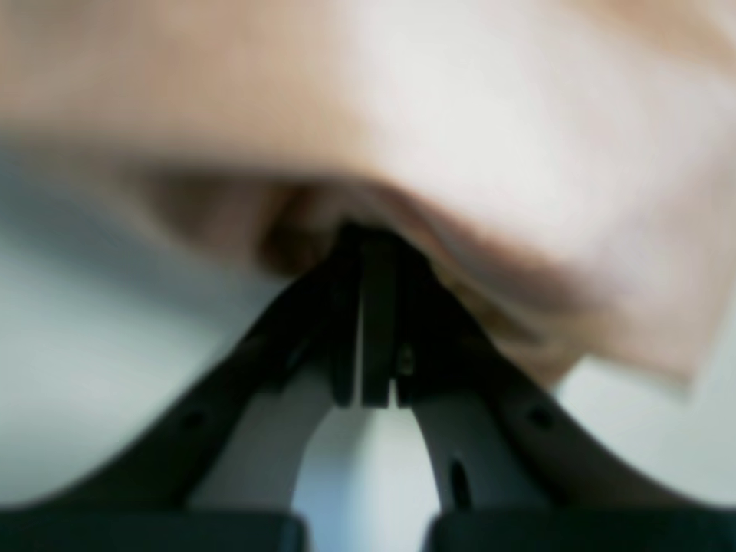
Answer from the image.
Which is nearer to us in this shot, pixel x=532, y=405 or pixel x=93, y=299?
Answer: pixel x=532, y=405
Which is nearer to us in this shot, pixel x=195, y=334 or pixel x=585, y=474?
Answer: pixel x=585, y=474
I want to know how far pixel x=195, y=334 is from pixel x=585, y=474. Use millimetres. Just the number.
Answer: 83
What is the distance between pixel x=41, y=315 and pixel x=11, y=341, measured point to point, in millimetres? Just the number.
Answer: 8
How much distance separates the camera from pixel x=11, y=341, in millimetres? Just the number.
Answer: 91
